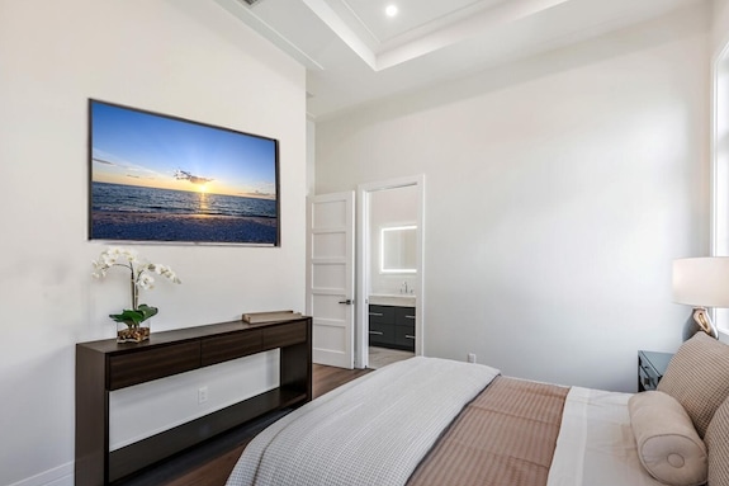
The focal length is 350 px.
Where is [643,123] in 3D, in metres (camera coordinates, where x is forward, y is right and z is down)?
(2.80, 2.25, -0.96)

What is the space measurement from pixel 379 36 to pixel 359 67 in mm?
343

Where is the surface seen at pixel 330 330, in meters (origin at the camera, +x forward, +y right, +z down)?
(4.39, -0.42, 1.09)

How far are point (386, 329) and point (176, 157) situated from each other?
12.1 ft

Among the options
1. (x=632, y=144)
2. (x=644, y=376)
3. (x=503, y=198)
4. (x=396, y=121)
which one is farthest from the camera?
(x=396, y=121)

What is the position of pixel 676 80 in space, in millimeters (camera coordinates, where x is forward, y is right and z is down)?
(2699, 2421, -1256)

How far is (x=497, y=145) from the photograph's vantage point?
345cm

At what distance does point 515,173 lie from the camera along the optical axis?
11.0 feet

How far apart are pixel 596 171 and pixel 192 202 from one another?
328cm

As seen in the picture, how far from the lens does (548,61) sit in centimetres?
325

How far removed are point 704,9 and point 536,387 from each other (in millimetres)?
3098

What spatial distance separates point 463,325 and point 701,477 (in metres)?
2.59

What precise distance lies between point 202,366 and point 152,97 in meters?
1.81

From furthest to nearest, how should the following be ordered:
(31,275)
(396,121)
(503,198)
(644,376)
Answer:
(396,121)
(503,198)
(644,376)
(31,275)

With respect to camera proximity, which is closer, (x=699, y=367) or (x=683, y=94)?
(x=699, y=367)

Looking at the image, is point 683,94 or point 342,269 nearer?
point 683,94

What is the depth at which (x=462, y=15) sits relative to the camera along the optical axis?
3063 millimetres

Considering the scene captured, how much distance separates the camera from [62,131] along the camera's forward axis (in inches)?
80.4

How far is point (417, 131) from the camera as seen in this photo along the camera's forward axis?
3.98 meters

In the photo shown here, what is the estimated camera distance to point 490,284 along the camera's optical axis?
343 cm

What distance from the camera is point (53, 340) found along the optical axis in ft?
6.45

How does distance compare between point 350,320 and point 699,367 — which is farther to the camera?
point 350,320

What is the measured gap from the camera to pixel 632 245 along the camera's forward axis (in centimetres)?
281
